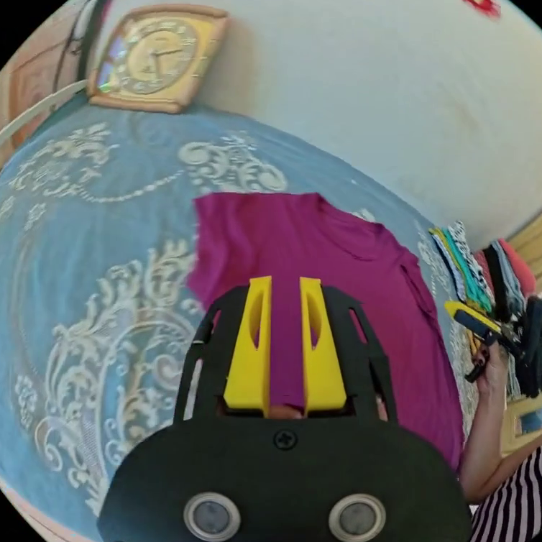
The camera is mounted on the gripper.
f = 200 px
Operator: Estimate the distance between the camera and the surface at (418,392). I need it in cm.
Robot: approx. 27.6 centimeters
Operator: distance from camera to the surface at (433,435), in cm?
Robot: approx. 22.8 centimeters
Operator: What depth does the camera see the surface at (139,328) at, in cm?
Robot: approx. 18.4 centimeters
